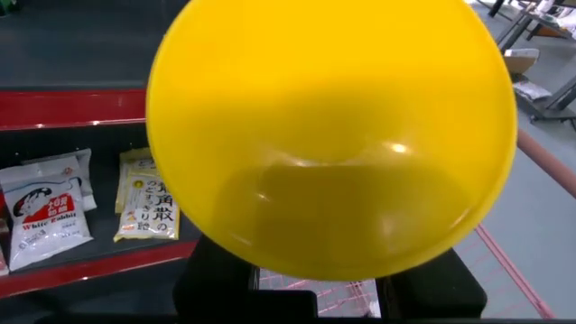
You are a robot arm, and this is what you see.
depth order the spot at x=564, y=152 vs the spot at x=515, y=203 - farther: The spot at x=564, y=152
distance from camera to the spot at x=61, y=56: 0.35 m
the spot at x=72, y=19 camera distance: 0.41 m
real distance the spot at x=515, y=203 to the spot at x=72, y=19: 1.97 m
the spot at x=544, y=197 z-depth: 1.67 m
